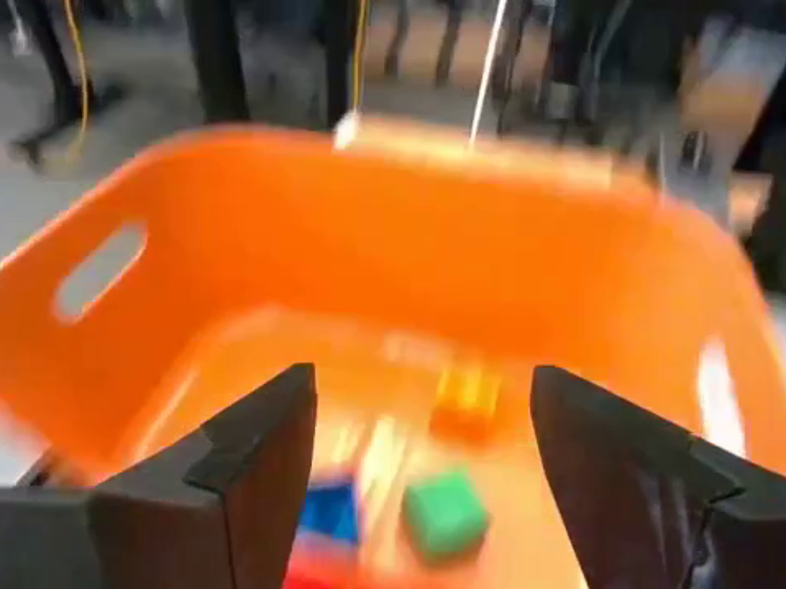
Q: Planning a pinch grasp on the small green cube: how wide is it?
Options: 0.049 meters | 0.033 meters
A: 0.033 meters
